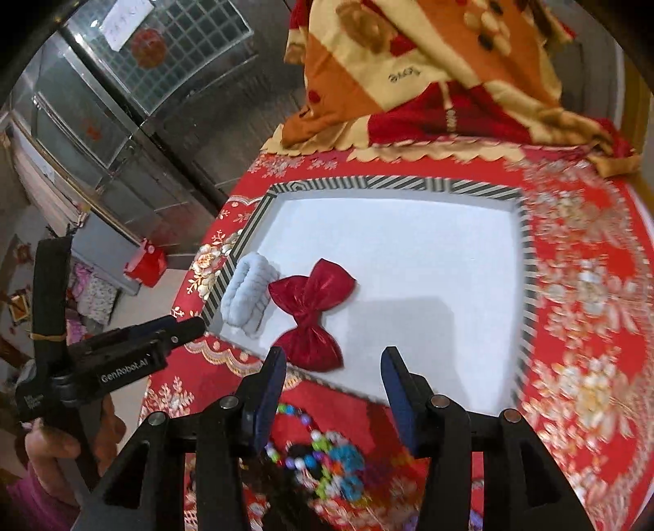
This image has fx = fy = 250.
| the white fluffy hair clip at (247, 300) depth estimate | 25.3 centimeters |
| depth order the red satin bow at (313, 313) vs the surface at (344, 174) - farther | the surface at (344, 174) |
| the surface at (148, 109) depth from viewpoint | 62.9 centimeters |
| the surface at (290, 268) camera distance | 30.2 centimeters |
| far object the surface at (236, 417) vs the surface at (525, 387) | the surface at (525, 387) |
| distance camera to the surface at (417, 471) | 15.8 centimeters |
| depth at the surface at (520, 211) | 19.5 centimeters |
